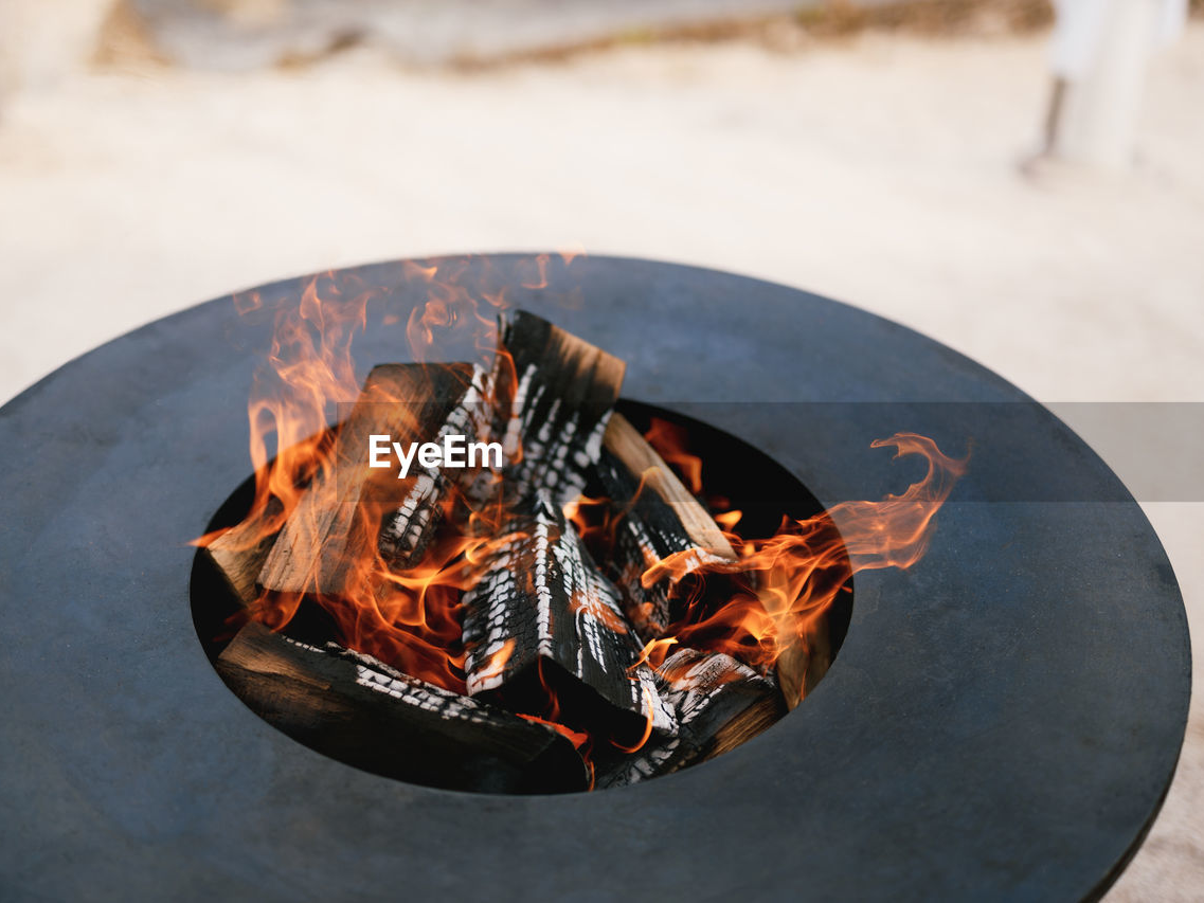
**Compared with the spot at (105, 774), is the spot at (108, 545) closer to the camera? Return a boolean.**
false

**What distance separates the burning log at pixel (395, 719) from the camera? Give it in m. Number only.**
1.094

**What's the z-distance of the circular opening of fire pit at pixel (483, 729) from the camera? Give it in m. Number only.**
1.093

**Is the spot at (90, 502) less than 2 metres out from the lens? Return a boolean.**
true

**Roughly how far is the burning log at pixel (395, 719) from the circular opening of fire pit at pixel (483, 729) in the actual scene? Give it in m. Number only.**
0.061

